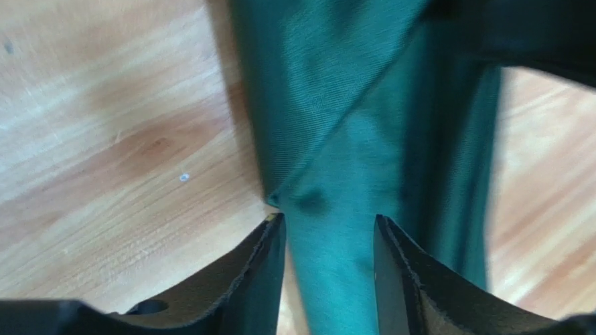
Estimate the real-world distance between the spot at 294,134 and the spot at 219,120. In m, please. 0.028 m.
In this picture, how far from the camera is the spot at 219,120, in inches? 6.4 in.
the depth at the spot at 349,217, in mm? 196 mm.
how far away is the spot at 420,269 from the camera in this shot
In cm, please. 9.4 cm.
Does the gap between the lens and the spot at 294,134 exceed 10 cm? Yes.
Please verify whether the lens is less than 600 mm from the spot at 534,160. Yes.
